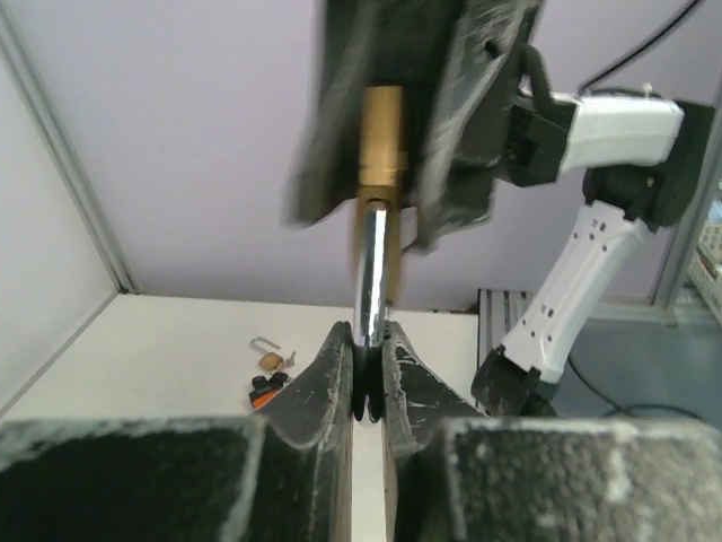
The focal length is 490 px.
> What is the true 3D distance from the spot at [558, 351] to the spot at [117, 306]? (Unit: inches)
31.9 in
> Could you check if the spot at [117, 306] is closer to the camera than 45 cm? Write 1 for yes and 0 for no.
0
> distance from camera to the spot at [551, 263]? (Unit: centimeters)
81.1 cm
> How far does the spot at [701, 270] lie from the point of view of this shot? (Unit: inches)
30.7 in
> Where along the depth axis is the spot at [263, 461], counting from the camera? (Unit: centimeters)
3.3 cm
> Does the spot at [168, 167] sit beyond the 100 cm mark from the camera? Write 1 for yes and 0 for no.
0
